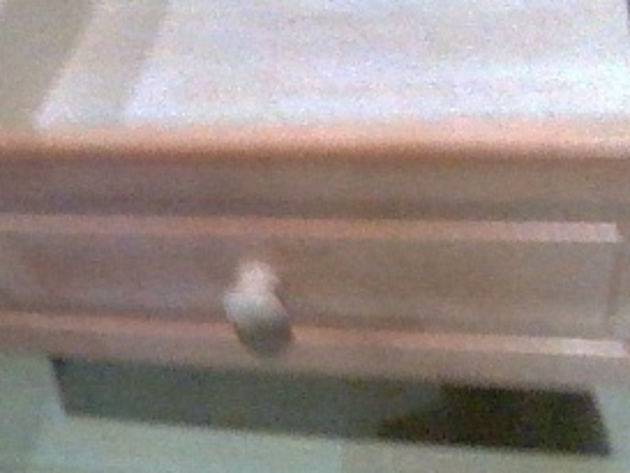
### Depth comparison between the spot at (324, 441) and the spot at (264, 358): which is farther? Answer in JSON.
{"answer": "spot at (324, 441)"}

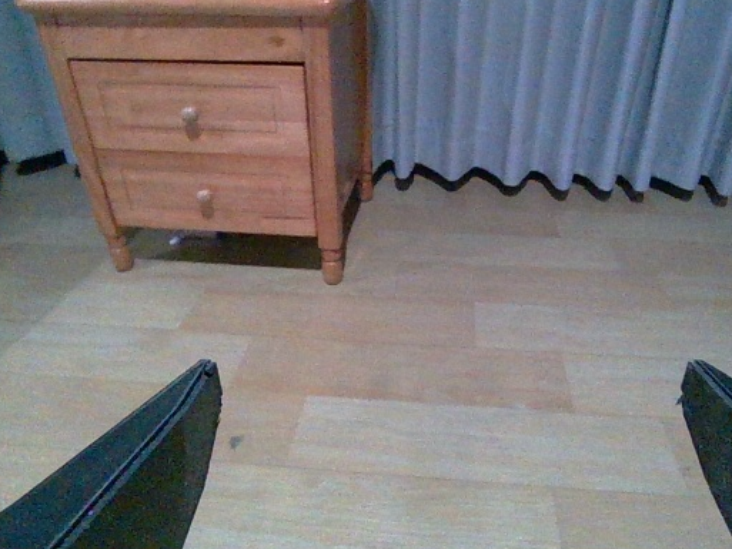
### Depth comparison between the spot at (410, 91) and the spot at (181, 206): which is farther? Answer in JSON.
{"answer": "spot at (410, 91)"}

